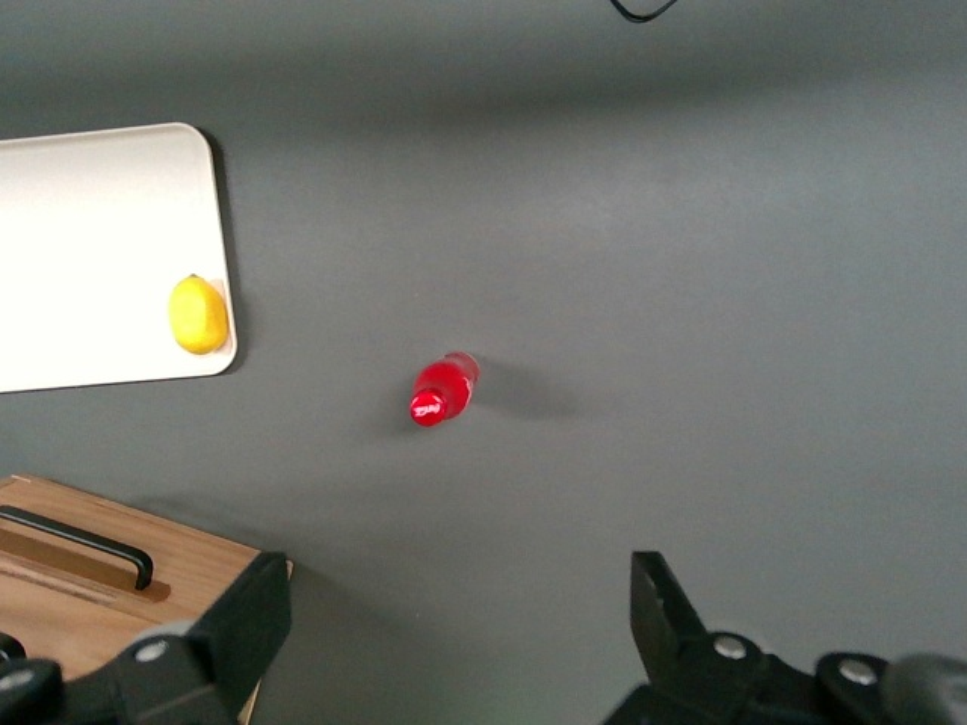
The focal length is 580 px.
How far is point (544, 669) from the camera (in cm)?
67.8
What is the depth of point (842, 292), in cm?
60.9
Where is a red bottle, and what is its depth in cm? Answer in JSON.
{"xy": [444, 384], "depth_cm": 48.6}
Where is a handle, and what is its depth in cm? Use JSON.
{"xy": [15, 514], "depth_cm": 54.8}
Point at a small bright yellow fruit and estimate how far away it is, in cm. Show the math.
Position in the image: (197, 305)
Edge pixels: (188, 277), (207, 352)
Size in the image = sqrt((207 - 188)^2 + (352 - 277)^2) = 77 px
True size: about 7.9 cm
Depth = focal length * true size / size in the image = 580 * 7.9 / 77 = 59.5 cm
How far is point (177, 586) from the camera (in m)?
0.560
